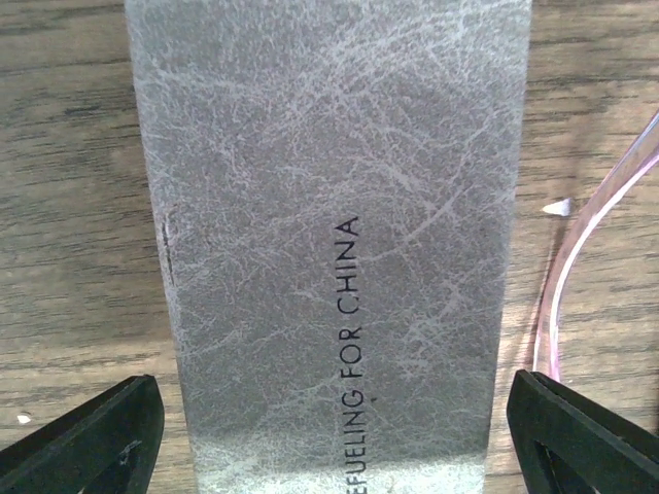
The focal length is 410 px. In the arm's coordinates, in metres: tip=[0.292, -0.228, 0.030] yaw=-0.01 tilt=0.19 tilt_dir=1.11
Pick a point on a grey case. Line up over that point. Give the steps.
Grey case: at (331, 139)
Where the gripper would land: (336, 397)
Error right in the picture ~ -0.002 m
Error up in the picture ~ 0.059 m
Picture right, in the arm's axes = (cos(yaw), sin(yaw)) = (cos(-0.01), sin(-0.01)) = (1.000, -0.010)
Picture up, in the arm's axes = (-sin(yaw), cos(yaw)) = (0.010, 1.000)
Move = error right * picture right + error up * picture up = -0.002 * (1.000, -0.010) + 0.059 * (0.010, 1.000) = (-0.001, 0.059) m
Goal = tip + move = (0.292, -0.228) + (-0.001, 0.059) = (0.291, -0.169) m
Length of the move = sqrt((-0.001)**2 + 0.059**2) = 0.059 m
Lined up before the move (within 0.02 m)? 0.059 >= 0.02, so no
